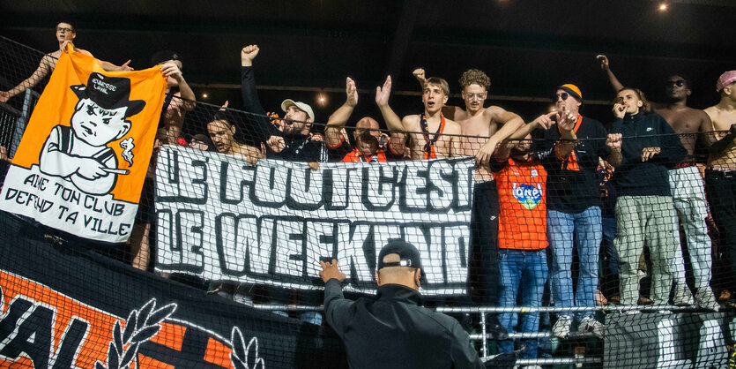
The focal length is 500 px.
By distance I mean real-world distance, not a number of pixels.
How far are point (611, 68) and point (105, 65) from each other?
813cm

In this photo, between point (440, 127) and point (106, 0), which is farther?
point (106, 0)

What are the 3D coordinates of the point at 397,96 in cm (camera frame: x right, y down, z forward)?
(60, -180, 1023)

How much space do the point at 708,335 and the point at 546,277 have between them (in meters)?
1.18

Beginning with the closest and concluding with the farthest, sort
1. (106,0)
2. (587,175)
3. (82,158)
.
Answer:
(82,158) < (587,175) < (106,0)

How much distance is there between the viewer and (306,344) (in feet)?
11.5

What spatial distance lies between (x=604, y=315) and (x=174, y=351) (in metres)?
3.30

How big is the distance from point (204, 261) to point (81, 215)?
857 mm

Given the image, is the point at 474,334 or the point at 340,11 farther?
the point at 340,11

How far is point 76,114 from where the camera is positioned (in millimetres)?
3506

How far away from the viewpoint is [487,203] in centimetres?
396

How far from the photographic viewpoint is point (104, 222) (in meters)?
3.39

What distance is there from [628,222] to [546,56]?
5.34 m

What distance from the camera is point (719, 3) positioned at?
7383 millimetres

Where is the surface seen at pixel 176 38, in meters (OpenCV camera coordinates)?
(-3.13, -2.39, 8.16)

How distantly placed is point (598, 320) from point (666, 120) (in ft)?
7.49

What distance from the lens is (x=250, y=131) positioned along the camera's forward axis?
13.8ft

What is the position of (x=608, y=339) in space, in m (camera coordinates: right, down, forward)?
(1.80, 1.16, 3.72)

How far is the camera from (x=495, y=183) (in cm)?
404

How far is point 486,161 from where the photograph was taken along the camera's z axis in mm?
3793

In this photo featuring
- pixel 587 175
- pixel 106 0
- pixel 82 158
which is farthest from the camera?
pixel 106 0

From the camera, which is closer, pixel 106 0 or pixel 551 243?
pixel 551 243

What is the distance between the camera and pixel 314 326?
353 centimetres
